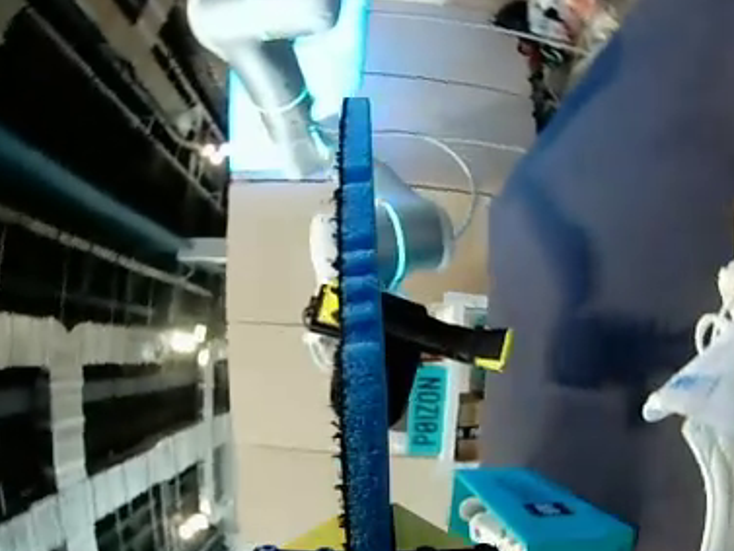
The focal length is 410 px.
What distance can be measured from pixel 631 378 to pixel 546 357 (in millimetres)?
249

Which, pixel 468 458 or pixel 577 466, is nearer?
pixel 577 466

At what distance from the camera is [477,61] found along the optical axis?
2.446 m

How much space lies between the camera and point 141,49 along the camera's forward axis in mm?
4929

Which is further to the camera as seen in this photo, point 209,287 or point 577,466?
point 209,287

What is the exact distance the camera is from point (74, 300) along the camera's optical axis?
4505mm

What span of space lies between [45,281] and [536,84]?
5465 millimetres

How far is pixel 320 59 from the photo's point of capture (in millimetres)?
1808

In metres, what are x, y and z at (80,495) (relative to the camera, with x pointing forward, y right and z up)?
(4.057, -4.044, -2.792)

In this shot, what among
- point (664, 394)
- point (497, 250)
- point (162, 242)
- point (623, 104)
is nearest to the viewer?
point (664, 394)

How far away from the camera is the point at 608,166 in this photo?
1.559 feet

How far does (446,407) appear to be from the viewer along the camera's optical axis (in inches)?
66.79

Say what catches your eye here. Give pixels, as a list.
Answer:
- insole [357,359]

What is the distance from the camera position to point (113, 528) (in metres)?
4.520

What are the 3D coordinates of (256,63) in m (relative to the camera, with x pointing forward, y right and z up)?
(0.484, -0.146, 0.288)

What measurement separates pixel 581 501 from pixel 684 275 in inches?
12.56

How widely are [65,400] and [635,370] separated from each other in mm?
5885

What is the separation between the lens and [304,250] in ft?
7.459
